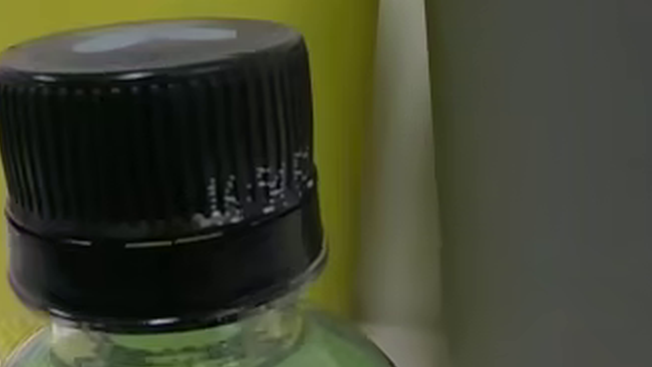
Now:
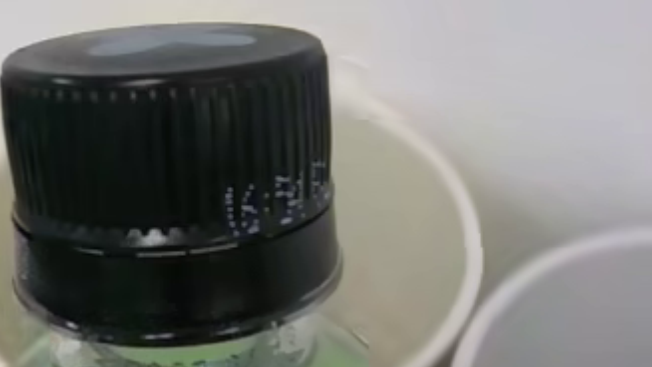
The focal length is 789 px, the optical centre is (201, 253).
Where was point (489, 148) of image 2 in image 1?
out of view
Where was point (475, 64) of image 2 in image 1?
out of view
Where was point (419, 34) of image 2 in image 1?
out of view
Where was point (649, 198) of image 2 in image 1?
out of view
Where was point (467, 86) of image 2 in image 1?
out of view
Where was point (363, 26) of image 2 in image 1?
out of view
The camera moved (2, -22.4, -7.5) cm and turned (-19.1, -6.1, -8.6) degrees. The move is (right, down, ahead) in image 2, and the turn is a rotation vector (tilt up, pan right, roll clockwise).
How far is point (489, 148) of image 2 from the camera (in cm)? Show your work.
Same point in image 1: out of view, so can't triangulate
Estimated depth ~ 31.9 cm
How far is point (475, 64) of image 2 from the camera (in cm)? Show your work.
Same point in image 1: out of view, so can't triangulate
Estimated depth ~ 29.9 cm
